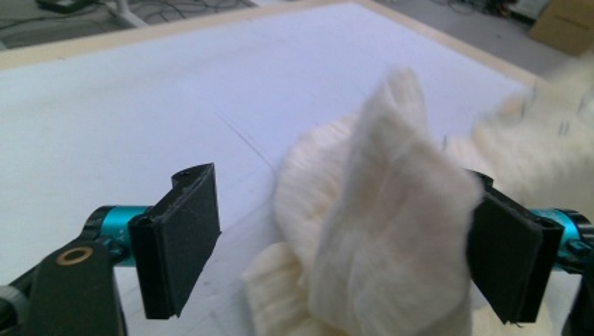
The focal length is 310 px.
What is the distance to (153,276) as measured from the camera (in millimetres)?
66

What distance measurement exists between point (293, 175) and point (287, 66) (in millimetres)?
155

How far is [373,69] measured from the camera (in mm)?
332

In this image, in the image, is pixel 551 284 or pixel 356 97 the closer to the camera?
pixel 551 284

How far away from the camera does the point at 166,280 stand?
6.7 centimetres

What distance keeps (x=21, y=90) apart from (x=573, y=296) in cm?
39.7

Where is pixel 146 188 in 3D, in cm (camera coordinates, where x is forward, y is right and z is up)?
(18.5, -9.2, -1.2)

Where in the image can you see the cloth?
(381, 224)

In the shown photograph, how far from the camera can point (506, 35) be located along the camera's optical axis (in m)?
2.434

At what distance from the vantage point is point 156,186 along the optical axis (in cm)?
18.7

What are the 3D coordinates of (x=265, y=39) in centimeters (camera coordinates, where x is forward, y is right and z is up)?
(34.4, -3.6, 14.5)

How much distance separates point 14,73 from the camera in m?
0.243

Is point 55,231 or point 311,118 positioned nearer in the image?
point 55,231

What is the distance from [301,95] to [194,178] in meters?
0.203

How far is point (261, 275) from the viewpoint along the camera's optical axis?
152 mm

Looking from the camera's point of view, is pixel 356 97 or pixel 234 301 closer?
pixel 234 301

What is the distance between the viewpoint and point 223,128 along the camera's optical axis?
9.14 inches

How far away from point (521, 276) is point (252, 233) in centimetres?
13.3
